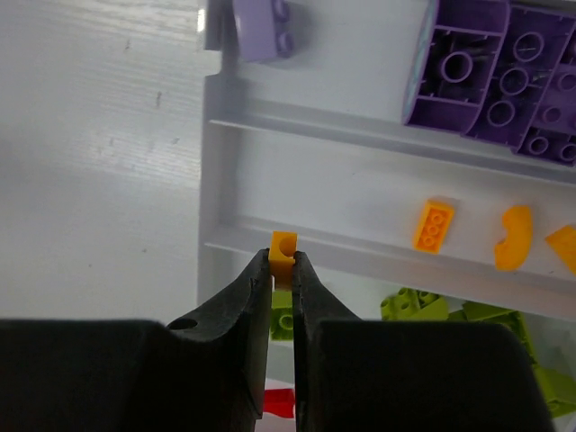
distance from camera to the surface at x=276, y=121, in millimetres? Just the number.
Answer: 223
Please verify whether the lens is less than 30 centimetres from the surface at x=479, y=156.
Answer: Yes.
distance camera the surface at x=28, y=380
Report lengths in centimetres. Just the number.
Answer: 3.1
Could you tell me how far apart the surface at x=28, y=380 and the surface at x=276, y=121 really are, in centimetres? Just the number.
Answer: 20.6
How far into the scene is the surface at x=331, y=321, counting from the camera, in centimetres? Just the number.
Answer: 3.5
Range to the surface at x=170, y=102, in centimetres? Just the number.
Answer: 23.5
